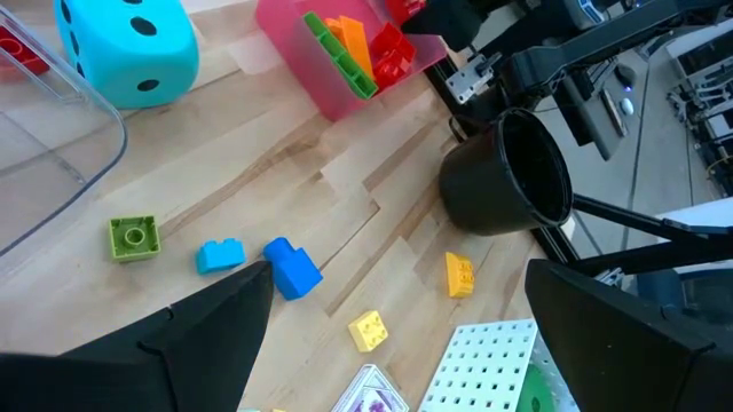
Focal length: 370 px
**Question:** Towing the red block @ (21, 53) and the yellow block @ (459, 267) away from the lens together, is the yellow block @ (459, 267) the trailing one?
**Answer:** no

**Question:** If y grows downward from the top of the photo, does the red block @ (21, 53) have a smaller y than the yellow block @ (459, 267)?
**Answer:** yes

**Question:** A robot reported the yellow block @ (459, 267) as the less distant object compared with the red block @ (21, 53). Was that report accurate?
**Answer:** no

**Question:** Starting at the red block @ (21, 53) in the picture, which direction, right or left, leads horizontally to the yellow block @ (459, 267)?
**Answer:** right

**Question:** If this shot were displayed unmirrored, unlike a selfie preview, is the red block @ (21, 53) on the left or right of the yellow block @ (459, 267)?
**Answer:** left

